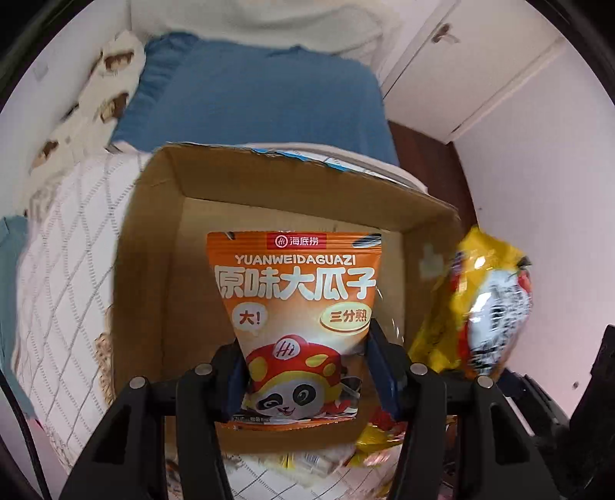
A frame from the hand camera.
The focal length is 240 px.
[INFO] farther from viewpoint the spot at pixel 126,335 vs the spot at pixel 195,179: the spot at pixel 195,179
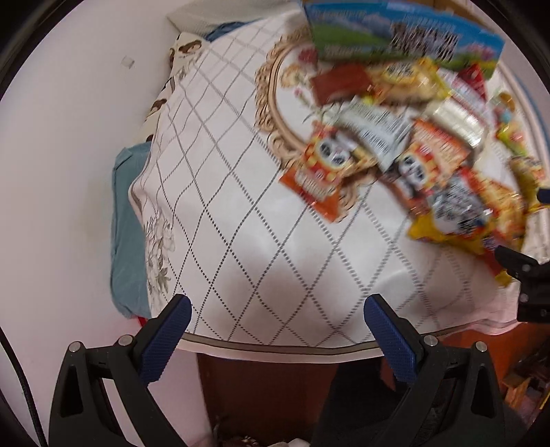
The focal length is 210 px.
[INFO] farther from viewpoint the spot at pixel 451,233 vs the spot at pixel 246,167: the spot at pixel 246,167
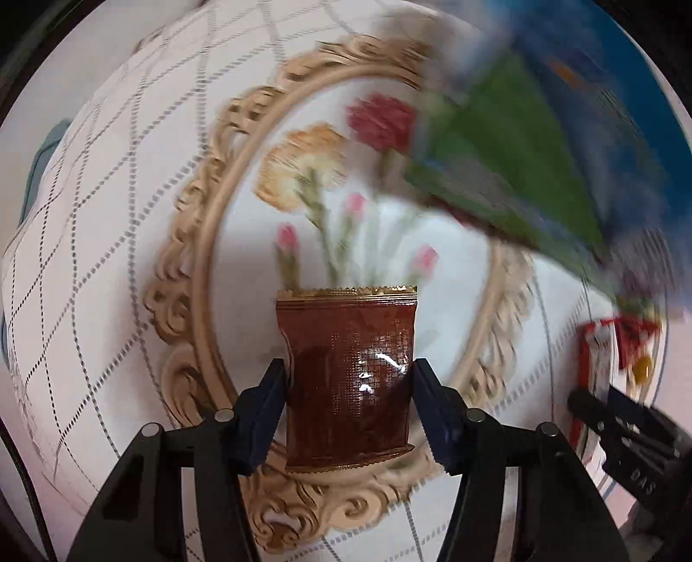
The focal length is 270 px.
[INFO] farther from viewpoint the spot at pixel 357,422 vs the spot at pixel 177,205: the spot at pixel 177,205
